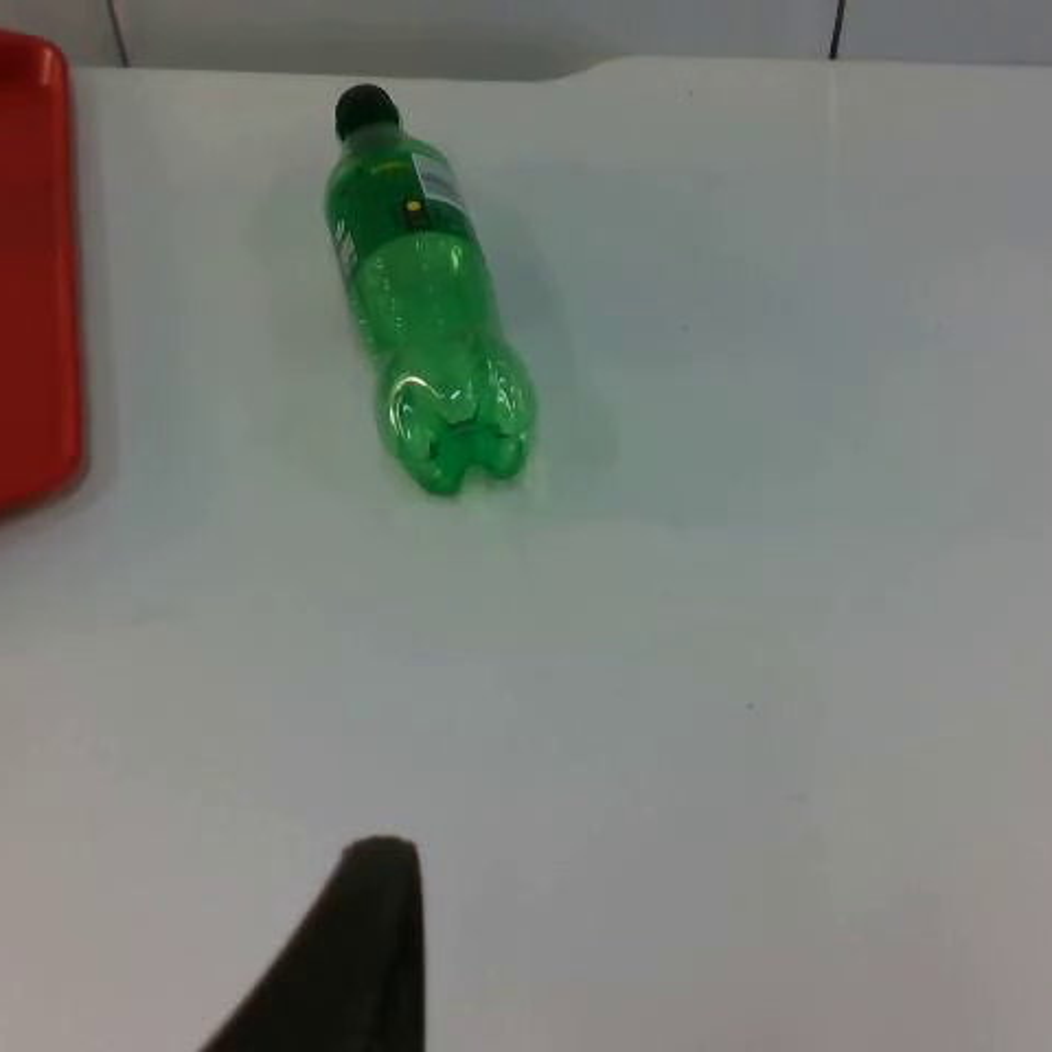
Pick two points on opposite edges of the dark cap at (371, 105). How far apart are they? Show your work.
Actual size ≈ 2.7 cm
Endpoints: (336, 116), (391, 100)
Apparent size = √((391 - 336)² + (116 - 100)²) = 57 px
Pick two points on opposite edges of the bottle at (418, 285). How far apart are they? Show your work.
Actual size ≈ 5.7 cm
Endpoints: (351, 304), (486, 266)
Apparent size = √((486 - 351)² + (304 - 266)²) = 140 px
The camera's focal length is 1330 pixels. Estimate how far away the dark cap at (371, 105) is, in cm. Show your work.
Depth = focal length × actual size / apparent size = 1330 × 2.7 / 57 = 63.0 cm
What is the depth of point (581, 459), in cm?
53.0
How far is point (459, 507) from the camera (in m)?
0.517
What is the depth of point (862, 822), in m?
0.421
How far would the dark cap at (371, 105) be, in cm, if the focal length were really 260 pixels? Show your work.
Depth = focal length × actual size / apparent size = 260 × 2.7 / 57 = 12.3 cm
